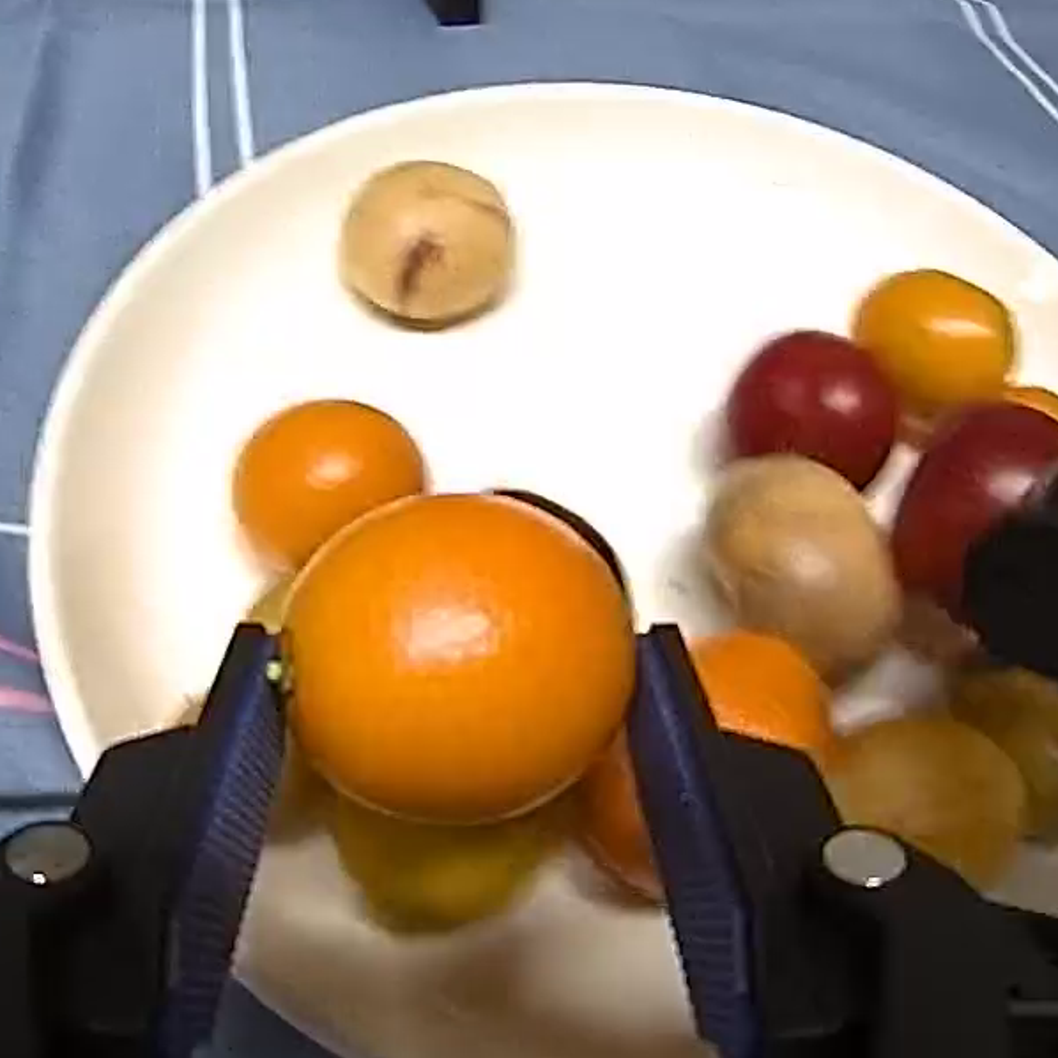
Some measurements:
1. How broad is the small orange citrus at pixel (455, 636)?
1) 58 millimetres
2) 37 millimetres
2
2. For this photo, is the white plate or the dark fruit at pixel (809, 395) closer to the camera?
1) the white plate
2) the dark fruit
2
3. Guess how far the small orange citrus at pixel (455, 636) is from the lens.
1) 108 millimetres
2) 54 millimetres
1
